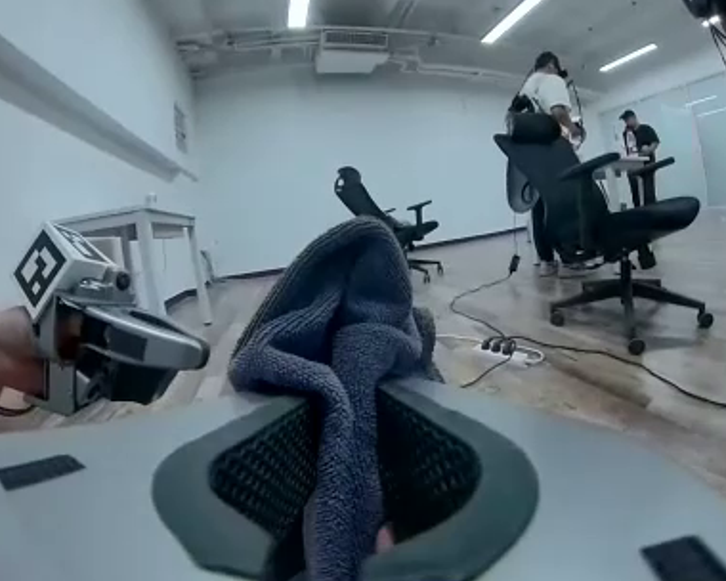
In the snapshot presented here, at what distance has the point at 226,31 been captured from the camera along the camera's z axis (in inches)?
88.92

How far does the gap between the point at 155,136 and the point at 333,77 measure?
8.186ft

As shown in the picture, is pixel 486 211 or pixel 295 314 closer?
pixel 295 314

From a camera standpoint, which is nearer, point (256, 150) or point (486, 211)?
point (256, 150)

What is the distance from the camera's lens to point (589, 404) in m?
0.681

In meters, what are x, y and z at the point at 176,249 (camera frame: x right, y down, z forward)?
(-2.000, -0.384, 2.756)

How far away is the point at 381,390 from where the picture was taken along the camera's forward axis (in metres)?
0.099

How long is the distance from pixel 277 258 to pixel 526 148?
3.141 meters

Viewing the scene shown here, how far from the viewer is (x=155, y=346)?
0.644 feet

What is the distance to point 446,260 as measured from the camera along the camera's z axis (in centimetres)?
308.8

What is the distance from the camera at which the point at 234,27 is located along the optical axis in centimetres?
225.0

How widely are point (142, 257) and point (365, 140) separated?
3310mm

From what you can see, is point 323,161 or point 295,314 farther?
point 323,161

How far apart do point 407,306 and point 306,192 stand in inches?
148.13

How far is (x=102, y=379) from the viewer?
0.205m

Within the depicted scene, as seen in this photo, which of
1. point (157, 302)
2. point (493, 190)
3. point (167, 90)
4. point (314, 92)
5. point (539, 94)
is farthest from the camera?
point (493, 190)

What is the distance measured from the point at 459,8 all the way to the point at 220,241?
432.9cm

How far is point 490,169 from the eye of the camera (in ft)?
13.535

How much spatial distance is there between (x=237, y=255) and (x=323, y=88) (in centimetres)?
254.5

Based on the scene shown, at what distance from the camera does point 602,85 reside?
3759mm

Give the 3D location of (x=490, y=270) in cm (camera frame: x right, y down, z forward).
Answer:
(107.4, -14.7, 234.9)

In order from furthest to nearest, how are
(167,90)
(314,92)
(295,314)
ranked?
(314,92)
(167,90)
(295,314)

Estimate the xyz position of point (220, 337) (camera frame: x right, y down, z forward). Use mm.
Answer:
(-850, 302, 1655)
